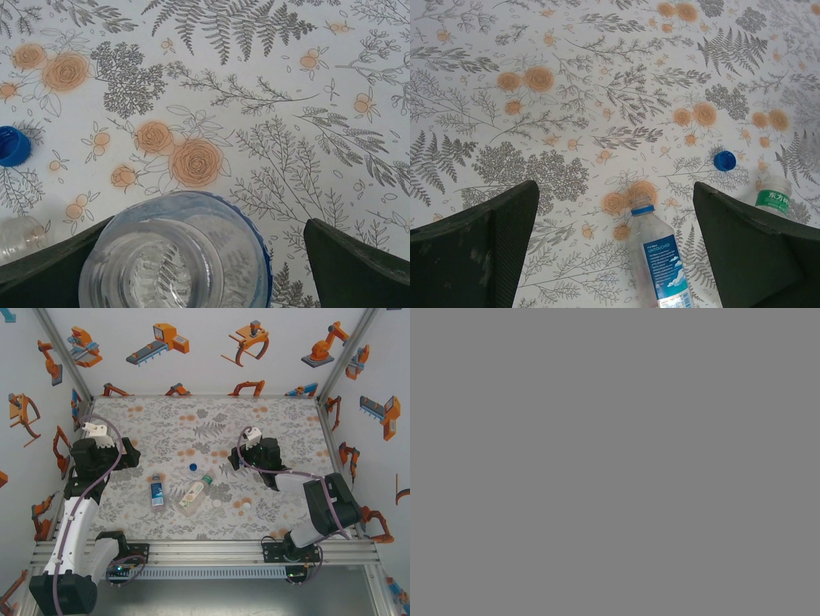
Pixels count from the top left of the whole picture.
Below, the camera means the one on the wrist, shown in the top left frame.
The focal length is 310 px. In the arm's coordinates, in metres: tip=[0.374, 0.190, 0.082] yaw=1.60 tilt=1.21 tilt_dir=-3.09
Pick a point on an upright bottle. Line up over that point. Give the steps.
Upright bottle: at (173, 288)
Where the gripper would land: (213, 224)
Gap right in the image ~ -0.008 m
Gap up in the image ~ -0.030 m
Image right, in the arm's axes = (cos(yaw), sin(yaw)) = (cos(1.60), sin(1.60)) = (-0.029, 1.000)
Image up, in the arm's axes = (-sin(yaw), cos(yaw)) = (-1.000, -0.029)
Move = gap right * image right + gap up * image up = -0.008 * (-0.029, 1.000) + (-0.030) * (-1.000, -0.029) = (0.030, -0.007) m
Target = tip + move = (0.374, 0.190) + (0.030, -0.007) = (0.404, 0.183) m
Distance to move = sqrt(0.030**2 + (-0.007)**2) = 0.031 m
Lined up already (within 0.02 m)? 0.031 >= 0.02, so no
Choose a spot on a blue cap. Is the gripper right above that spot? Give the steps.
Blue cap: at (6, 146)
Where the gripper would land: (213, 224)
Gap right in the image ~ -0.172 m
Gap up in the image ~ 0.078 m
Image right, in the arm's axes = (cos(yaw), sin(yaw)) = (cos(1.60), sin(1.60)) = (-0.029, 1.000)
Image up, in the arm's axes = (-sin(yaw), cos(yaw)) = (-1.000, -0.029)
Move = gap right * image right + gap up * image up = -0.172 * (-0.029, 1.000) + 0.078 * (-1.000, -0.029) = (-0.073, -0.174) m
Target = tip + move = (0.374, 0.190) + (-0.073, -0.174) = (0.301, 0.016) m
Distance to move = sqrt((-0.073)**2 + (-0.174)**2) = 0.189 m
Lined up (within 0.02 m)? 0.189 >= 0.02, so no
